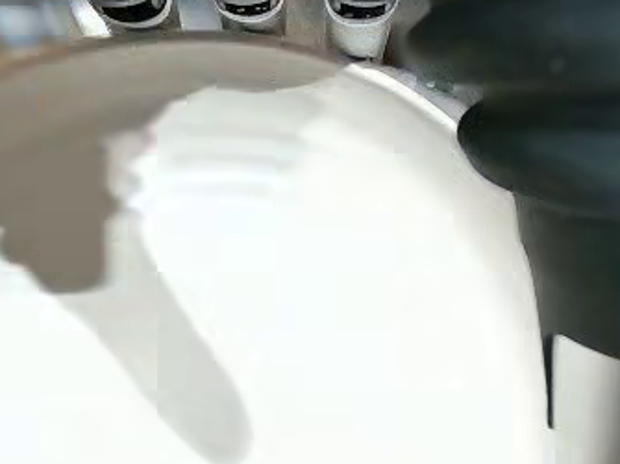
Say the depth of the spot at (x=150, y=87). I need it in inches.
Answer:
5.4 in
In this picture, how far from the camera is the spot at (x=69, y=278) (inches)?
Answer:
5.8 in
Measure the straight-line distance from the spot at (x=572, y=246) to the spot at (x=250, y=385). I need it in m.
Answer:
0.107 m
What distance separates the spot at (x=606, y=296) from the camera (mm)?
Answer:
63 mm
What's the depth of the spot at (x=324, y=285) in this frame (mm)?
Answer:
155 mm
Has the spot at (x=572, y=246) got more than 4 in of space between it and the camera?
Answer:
nope
